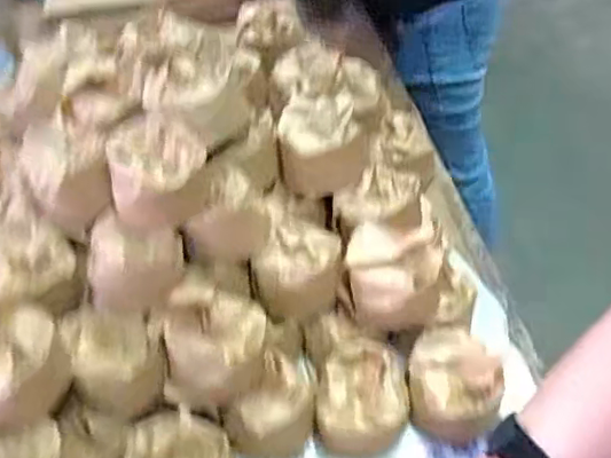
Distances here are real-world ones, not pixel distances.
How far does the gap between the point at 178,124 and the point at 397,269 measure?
209 millimetres

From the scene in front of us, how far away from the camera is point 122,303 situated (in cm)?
52.4

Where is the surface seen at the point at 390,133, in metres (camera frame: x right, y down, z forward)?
(0.092, -0.103, 0.726)

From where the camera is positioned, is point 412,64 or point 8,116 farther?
point 412,64

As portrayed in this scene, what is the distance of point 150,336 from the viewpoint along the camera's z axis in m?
0.51

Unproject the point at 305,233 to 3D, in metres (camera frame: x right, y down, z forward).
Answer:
(0.000, 0.003, 0.582)

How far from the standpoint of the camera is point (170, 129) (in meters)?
0.54

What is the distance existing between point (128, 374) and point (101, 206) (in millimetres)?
138

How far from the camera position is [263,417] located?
1.691 feet

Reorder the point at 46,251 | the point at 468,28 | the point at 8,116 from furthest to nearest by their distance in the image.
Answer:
the point at 468,28
the point at 8,116
the point at 46,251

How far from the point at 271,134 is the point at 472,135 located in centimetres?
70.2

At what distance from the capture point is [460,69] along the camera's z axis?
43.74 inches

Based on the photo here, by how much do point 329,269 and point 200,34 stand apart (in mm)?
329

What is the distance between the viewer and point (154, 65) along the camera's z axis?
2.011ft

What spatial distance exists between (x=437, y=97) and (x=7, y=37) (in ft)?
2.25

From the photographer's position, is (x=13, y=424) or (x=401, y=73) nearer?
(x=13, y=424)

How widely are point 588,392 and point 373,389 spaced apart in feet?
0.64

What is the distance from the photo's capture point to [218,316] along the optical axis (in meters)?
0.52

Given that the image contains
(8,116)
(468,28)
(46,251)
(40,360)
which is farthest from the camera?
(468,28)

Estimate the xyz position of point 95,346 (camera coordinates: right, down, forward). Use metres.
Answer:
(-0.157, 0.088, 0.515)

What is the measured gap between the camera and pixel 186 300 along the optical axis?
515 millimetres

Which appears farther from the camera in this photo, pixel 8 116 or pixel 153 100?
pixel 8 116

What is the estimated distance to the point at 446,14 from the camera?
103.6 cm
